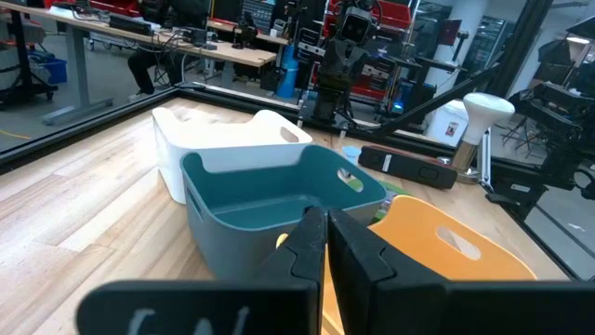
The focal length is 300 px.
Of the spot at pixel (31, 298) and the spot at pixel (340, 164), the spot at pixel (31, 298) is lower.
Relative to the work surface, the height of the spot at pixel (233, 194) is 0.9 inches.
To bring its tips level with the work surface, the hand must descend 6.6 inches.
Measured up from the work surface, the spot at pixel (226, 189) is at 1.2 inches.
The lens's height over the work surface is 9.1 inches.
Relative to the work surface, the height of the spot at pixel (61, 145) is 0.0 inches.
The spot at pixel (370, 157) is 0.8 inches above the work surface.
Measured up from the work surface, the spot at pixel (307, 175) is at 1.5 inches.
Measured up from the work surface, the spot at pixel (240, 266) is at 1.6 inches.
